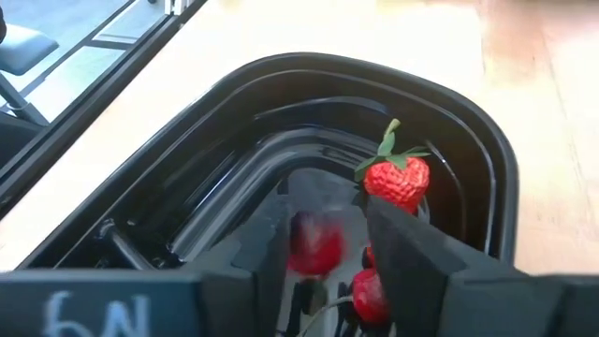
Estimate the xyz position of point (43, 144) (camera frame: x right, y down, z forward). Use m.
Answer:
(-0.191, -0.018, 0.223)

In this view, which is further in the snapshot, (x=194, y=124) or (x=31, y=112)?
(x=31, y=112)

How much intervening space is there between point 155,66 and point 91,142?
94 millimetres

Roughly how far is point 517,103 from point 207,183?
213mm

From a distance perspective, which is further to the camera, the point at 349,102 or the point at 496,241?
the point at 349,102

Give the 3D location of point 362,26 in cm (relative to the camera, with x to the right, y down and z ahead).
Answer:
(5.9, -13.4, 28.4)

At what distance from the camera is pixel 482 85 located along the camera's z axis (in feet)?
0.729

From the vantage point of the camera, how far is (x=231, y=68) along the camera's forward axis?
0.867 feet

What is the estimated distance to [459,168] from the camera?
0.144m

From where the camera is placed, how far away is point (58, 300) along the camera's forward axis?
1.39 inches

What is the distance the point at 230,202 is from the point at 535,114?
8.13 inches

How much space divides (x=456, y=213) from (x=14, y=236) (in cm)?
25.2

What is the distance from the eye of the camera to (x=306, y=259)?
15.5 cm

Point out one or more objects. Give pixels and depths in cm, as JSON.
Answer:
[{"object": "blurred red fruit", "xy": [314, 244], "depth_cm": 15.9}]

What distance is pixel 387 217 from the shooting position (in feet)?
0.285

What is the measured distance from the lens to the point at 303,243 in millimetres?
159

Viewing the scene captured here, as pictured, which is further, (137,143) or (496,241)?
(137,143)

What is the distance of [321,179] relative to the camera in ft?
0.581
